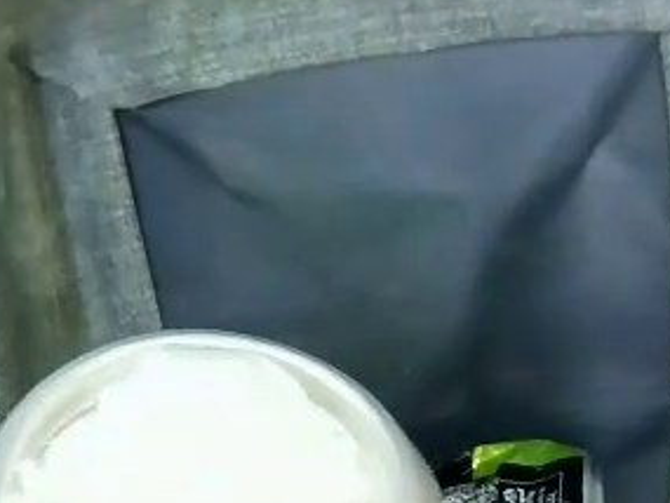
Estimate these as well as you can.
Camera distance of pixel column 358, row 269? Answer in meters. From the viewpoint of this photo, pixel column 358, row 269 is 0.254 meters away.
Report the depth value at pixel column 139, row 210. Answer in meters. Pixel column 139, row 210 has a depth from the camera of 0.261 meters.
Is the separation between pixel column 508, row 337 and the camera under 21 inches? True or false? True.
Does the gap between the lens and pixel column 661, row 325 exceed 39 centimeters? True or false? False.
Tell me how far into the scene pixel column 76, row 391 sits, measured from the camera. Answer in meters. The distance from the camera to pixel column 76, row 391 is 0.098 meters.
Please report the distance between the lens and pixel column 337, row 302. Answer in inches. The camera is separated from pixel column 337, row 302 by 10.2 inches.
